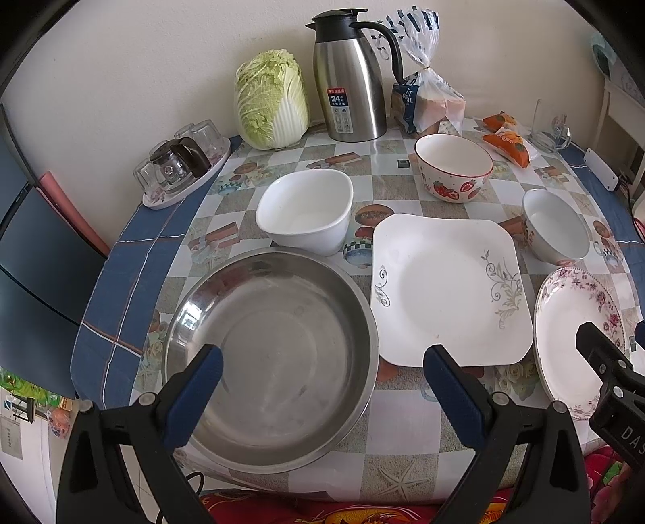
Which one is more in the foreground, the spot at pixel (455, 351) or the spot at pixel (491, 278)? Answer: The spot at pixel (455, 351)
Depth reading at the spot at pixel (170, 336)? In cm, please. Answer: 24.5 centimetres
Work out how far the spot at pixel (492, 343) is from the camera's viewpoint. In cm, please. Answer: 18.8 centimetres
